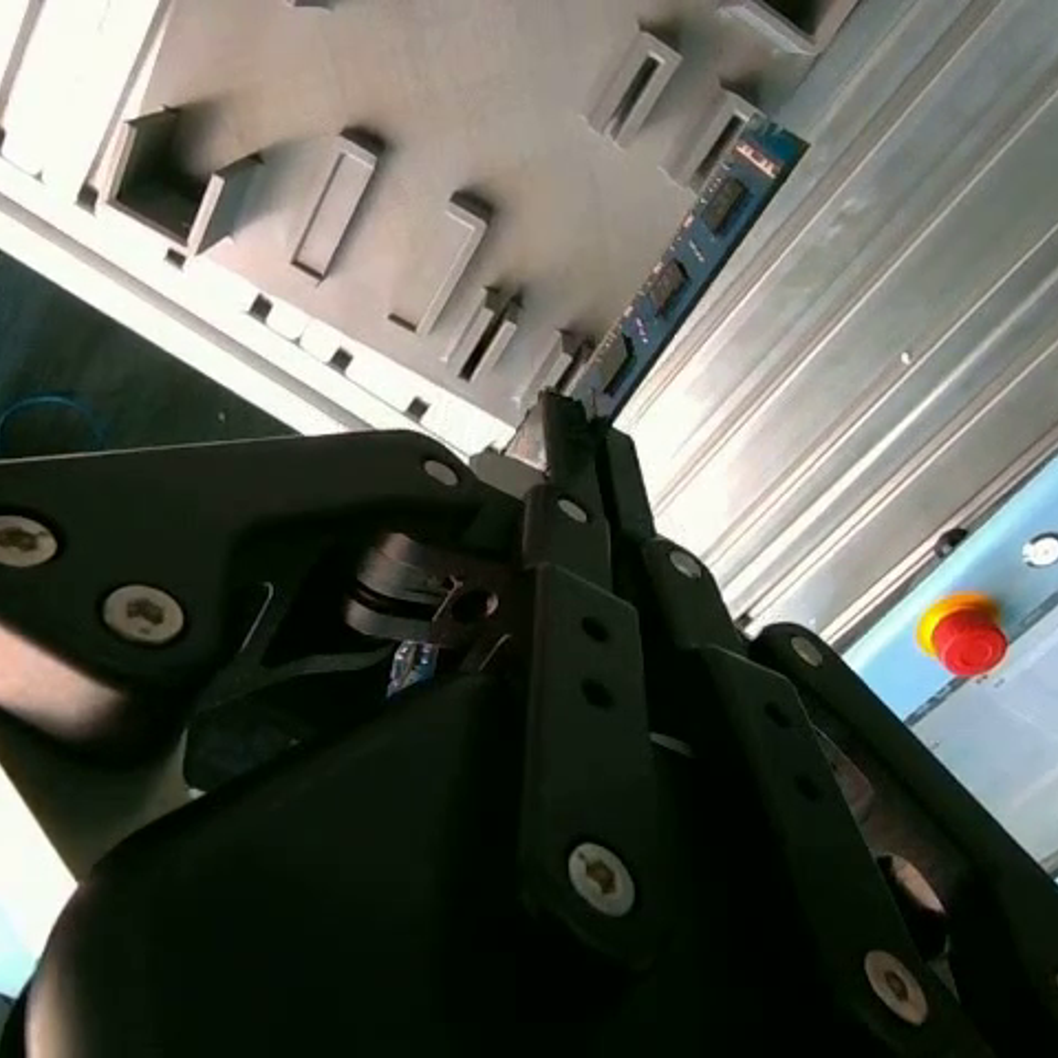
Question: Determine the physical width of the red button at pixel (968, 644).
Answer: 3cm

Question: Let me know the depth of the red button at pixel (968, 644).
Answer: 38cm

